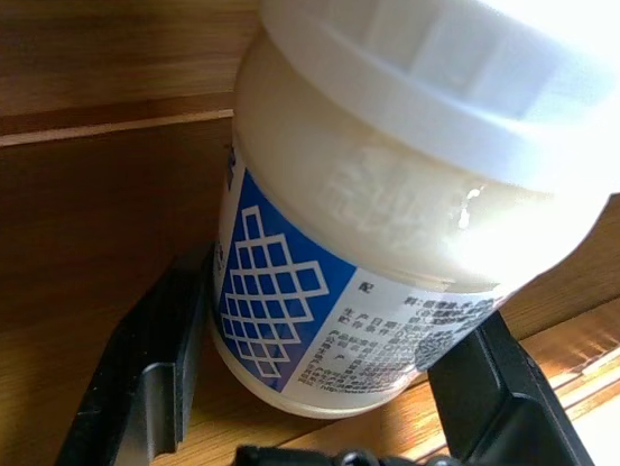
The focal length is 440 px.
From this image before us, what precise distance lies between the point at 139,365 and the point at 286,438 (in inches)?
1.88

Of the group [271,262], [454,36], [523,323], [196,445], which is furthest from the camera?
[523,323]

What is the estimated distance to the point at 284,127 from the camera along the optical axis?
0.189ft

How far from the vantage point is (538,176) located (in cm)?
5.2

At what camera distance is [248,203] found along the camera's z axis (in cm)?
6.6

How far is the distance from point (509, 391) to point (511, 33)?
0.056 meters

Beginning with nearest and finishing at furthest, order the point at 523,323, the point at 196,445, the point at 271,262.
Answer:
the point at 271,262 < the point at 196,445 < the point at 523,323

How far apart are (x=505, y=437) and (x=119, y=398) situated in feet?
0.212

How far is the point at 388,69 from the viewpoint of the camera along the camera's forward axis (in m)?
0.050

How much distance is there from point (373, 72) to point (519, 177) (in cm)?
2.1

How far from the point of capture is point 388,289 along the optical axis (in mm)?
61

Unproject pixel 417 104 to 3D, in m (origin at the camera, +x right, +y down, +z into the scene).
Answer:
(0.012, -0.014, 0.050)

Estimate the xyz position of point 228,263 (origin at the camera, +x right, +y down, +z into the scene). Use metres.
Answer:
(-0.014, 0.005, 0.077)

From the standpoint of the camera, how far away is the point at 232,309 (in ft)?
0.268

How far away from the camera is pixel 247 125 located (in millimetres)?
63

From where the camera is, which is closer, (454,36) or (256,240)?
(454,36)

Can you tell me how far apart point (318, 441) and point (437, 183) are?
0.242ft

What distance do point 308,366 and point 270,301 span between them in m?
0.015

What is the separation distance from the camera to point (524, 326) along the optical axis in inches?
5.39

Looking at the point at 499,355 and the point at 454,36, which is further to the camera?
the point at 499,355

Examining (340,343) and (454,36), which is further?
(340,343)

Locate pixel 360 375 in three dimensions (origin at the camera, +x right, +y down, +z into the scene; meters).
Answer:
(0.009, 0.025, 0.079)

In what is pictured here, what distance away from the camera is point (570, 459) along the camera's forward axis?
0.067 meters
